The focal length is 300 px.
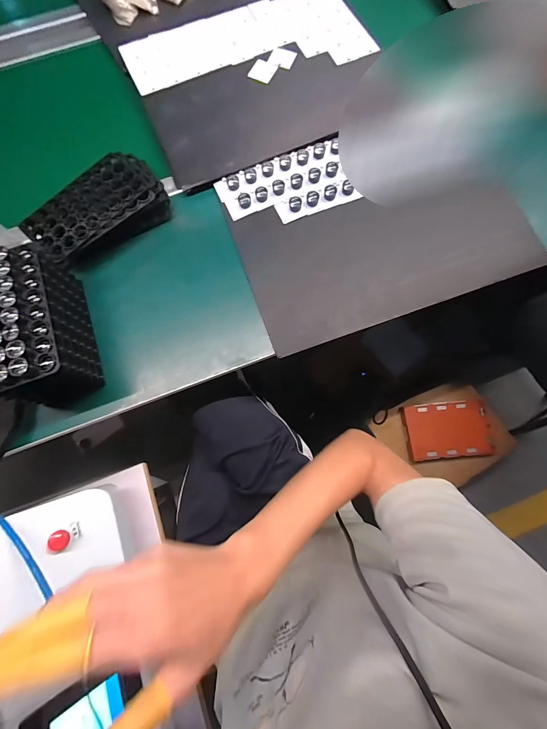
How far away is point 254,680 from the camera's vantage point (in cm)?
30.3

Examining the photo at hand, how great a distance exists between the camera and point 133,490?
24.71 inches

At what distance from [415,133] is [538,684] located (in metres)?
0.691

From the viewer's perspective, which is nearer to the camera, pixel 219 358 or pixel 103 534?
pixel 219 358

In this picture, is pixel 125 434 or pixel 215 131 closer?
pixel 215 131

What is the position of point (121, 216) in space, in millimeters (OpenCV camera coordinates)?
(-247, -240, 485)

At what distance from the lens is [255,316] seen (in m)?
0.497

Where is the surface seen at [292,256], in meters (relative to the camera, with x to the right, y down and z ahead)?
(0.033, -0.186, 0.514)

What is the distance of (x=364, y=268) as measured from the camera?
20.15 inches

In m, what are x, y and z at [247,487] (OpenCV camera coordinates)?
(-0.049, 0.232, 0.561)

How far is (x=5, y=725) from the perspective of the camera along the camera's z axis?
0.387 m

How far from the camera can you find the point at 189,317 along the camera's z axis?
0.503 m

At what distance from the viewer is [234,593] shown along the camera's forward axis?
0.787 ft

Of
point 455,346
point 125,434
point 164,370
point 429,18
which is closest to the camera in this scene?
point 164,370

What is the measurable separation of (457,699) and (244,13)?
3.415 ft

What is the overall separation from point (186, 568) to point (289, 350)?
316 millimetres

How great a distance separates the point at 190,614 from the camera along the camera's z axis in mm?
216

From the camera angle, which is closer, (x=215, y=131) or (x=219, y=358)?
(x=219, y=358)

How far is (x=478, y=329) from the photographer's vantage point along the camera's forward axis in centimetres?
87.5

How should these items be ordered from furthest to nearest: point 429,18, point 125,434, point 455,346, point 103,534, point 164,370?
point 125,434 > point 455,346 > point 429,18 > point 103,534 > point 164,370

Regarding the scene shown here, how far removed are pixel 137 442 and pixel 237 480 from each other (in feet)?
2.482

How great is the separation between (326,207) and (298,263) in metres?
0.115

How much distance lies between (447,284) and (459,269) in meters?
0.030
